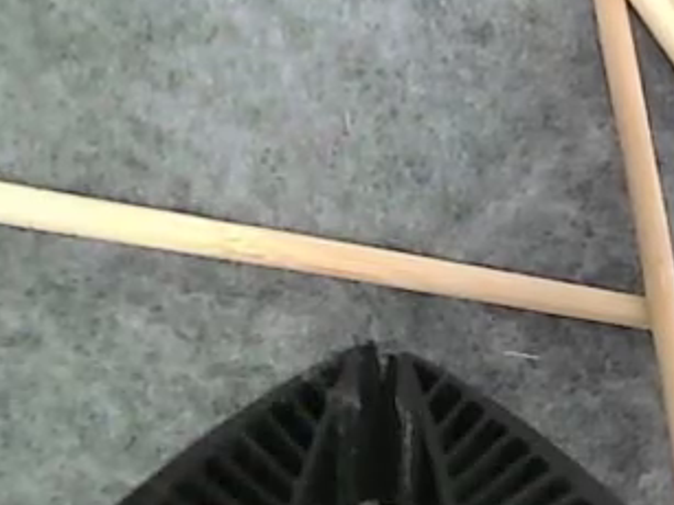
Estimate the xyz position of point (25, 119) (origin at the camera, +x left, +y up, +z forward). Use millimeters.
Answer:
(44, 19, 149)

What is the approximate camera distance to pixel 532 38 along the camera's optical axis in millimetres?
174

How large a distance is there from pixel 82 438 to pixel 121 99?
0.163 feet

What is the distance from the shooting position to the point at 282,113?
16.0 centimetres

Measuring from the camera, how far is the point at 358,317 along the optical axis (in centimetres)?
15.7

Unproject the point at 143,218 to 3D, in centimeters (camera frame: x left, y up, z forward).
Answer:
(2.8, 0.5, 15.0)

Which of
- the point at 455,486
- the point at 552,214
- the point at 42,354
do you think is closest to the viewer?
the point at 455,486

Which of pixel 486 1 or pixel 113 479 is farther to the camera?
pixel 486 1

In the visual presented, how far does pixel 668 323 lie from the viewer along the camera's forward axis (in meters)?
0.165

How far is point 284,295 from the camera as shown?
0.508ft

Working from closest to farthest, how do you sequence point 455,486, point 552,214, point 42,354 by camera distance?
point 455,486, point 42,354, point 552,214

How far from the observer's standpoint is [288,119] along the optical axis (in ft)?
0.525

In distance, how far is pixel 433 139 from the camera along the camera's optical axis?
16.6 cm

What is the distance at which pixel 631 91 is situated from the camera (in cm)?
17.3

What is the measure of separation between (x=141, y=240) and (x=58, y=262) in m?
0.012

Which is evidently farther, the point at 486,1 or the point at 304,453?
the point at 486,1

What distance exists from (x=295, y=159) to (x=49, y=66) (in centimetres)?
3.8

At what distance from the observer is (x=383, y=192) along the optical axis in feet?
0.532

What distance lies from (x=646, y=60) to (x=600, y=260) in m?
0.040

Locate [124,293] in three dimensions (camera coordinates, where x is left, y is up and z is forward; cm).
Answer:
(3.1, -0.6, 14.9)

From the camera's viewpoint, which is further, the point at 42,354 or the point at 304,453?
the point at 42,354

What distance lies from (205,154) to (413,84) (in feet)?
0.122
